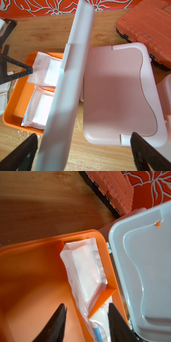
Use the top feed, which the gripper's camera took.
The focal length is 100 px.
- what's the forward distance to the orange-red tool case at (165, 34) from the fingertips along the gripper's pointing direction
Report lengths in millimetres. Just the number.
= 309
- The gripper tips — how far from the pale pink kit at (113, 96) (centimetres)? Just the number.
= 12.5
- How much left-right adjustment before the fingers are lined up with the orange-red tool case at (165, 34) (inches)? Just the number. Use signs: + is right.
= 10.9
